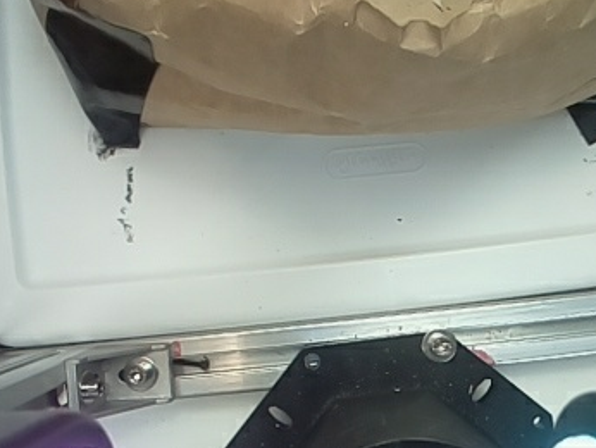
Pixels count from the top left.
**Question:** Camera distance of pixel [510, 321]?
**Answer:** Around 10.2 in

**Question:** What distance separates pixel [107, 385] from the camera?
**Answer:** Around 10.4 in

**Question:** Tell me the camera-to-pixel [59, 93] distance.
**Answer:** Around 11.1 in

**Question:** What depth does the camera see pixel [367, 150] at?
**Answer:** Around 10.7 in

